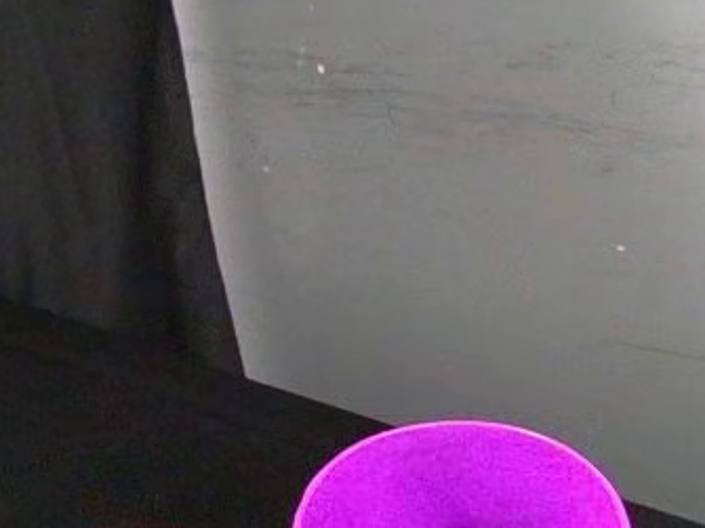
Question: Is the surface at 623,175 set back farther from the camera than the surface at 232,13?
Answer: No

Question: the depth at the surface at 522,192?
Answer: 75.2 cm

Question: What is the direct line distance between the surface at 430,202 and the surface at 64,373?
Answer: 37.5 cm

